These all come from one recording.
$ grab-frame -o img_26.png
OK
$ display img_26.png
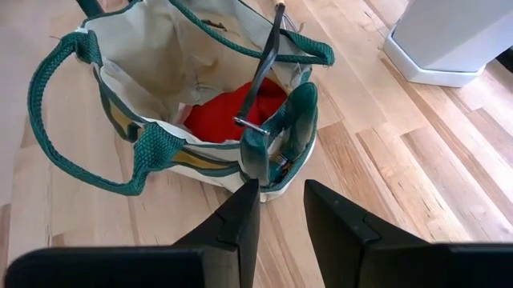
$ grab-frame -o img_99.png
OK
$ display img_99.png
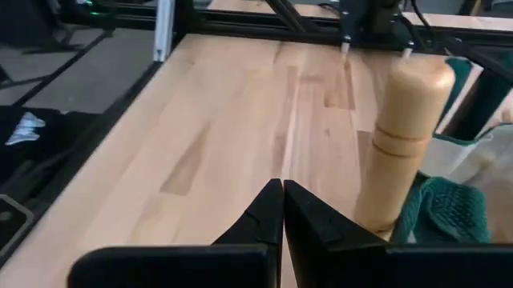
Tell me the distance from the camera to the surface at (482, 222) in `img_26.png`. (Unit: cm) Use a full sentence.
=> Along the camera's viewing axis, the surface at (482, 222) in `img_26.png` is 25.7 cm out.
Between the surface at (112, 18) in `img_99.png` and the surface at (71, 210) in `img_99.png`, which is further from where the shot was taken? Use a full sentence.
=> From the camera's viewpoint, the farther of the surface at (71, 210) in `img_99.png` and the surface at (112, 18) in `img_99.png` is the surface at (112, 18) in `img_99.png`.
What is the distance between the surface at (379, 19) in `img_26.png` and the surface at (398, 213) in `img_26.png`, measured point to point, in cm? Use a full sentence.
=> From the surface at (379, 19) in `img_26.png` to the surface at (398, 213) in `img_26.png` it is 29.3 cm.
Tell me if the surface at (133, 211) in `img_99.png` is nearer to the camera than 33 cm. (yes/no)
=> yes
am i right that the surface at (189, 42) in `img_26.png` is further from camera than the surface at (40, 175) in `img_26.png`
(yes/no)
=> no
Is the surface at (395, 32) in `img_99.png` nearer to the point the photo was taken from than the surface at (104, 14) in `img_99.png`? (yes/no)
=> yes
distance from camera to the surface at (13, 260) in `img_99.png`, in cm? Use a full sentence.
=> The distance from the camera to the surface at (13, 260) in `img_99.png` is 22.9 cm.
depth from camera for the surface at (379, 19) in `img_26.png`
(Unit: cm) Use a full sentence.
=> The picture puts the surface at (379, 19) in `img_26.png` at a depth of 39.1 cm.
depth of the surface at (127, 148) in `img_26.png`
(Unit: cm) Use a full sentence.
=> The depth at the surface at (127, 148) in `img_26.png` is 31.7 cm.
